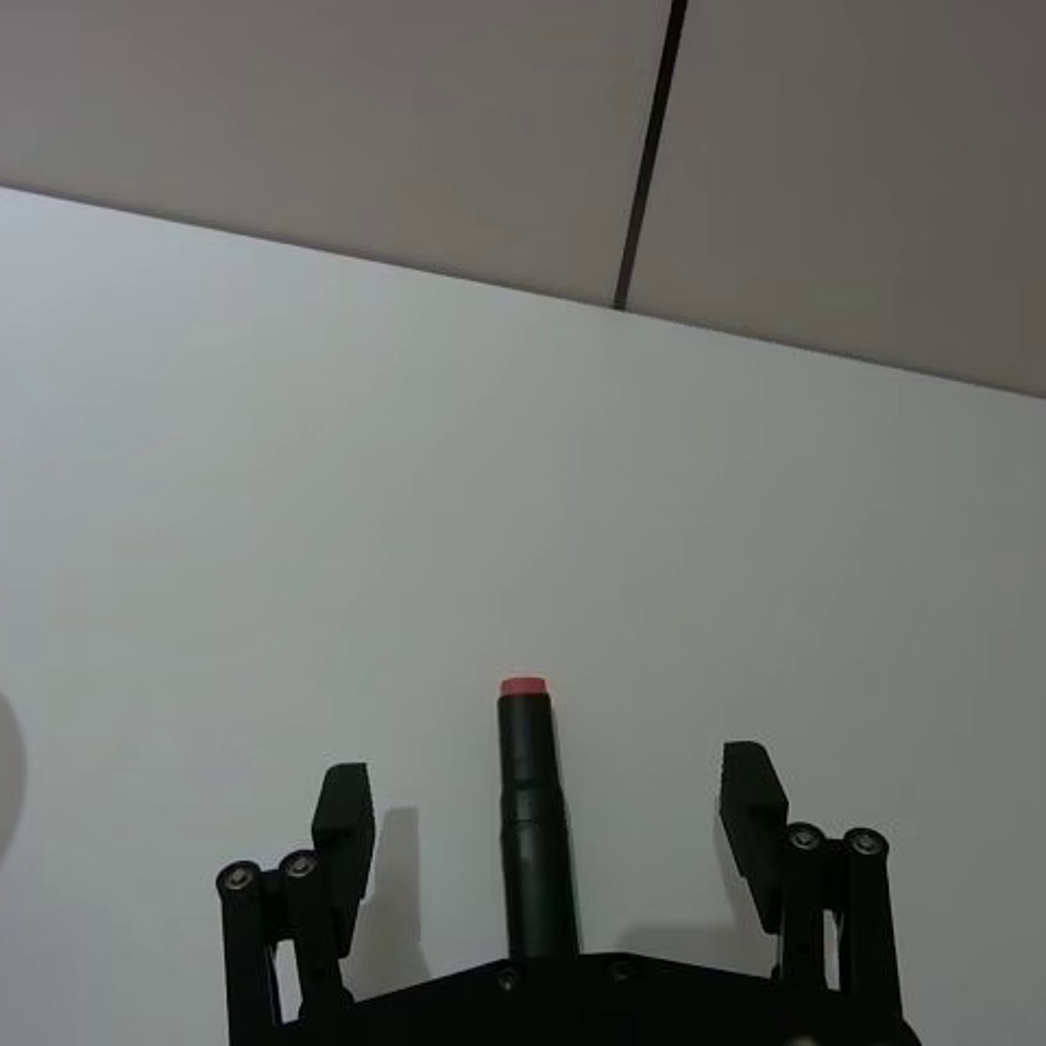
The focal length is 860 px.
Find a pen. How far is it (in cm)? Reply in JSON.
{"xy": [528, 811], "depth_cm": 20.9}
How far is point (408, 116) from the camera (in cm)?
28.2
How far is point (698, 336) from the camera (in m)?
0.324
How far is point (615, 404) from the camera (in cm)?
30.5
